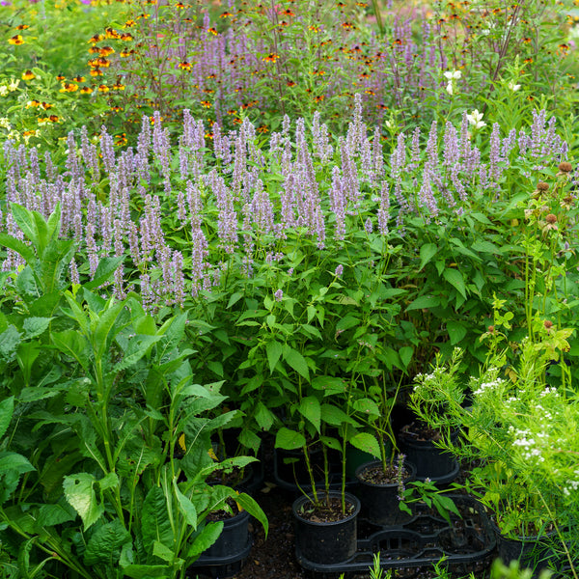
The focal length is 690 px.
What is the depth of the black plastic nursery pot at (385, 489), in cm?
301.8
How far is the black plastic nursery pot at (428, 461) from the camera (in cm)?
327.9
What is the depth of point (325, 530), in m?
2.82
